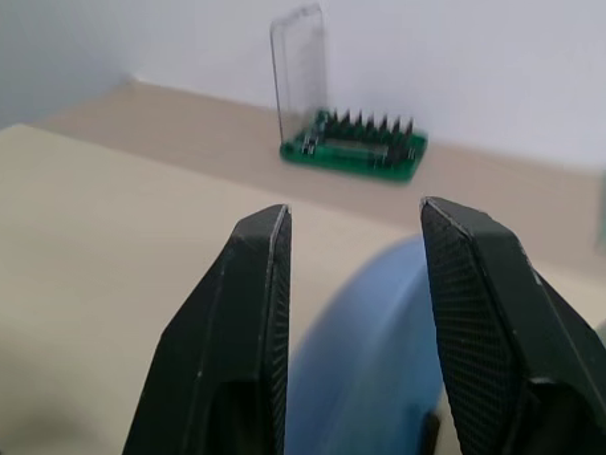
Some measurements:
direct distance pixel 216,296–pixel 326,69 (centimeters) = 61.5
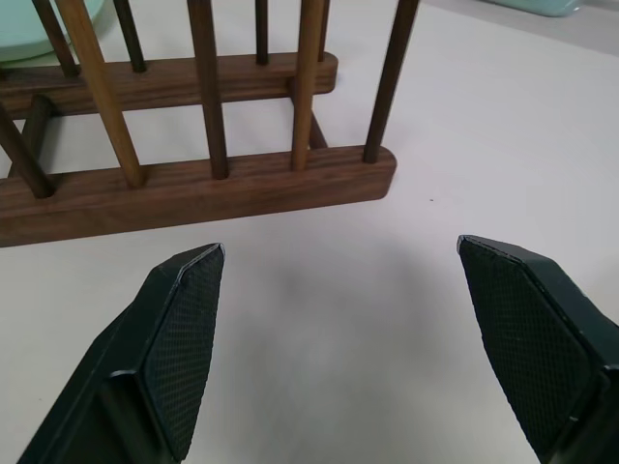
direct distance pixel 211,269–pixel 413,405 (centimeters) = 8.1
